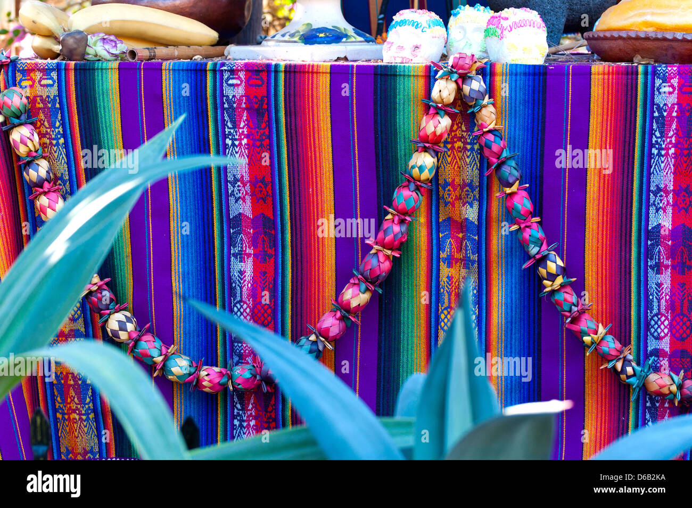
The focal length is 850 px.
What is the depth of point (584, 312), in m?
0.940
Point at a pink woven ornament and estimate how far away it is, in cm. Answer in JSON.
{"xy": [393, 230], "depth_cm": 92.8}
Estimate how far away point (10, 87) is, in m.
0.966
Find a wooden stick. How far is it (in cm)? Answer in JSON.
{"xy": [174, 53], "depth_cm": 100.9}
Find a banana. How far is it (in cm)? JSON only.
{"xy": [142, 24], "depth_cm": 102.5}
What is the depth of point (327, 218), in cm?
96.8
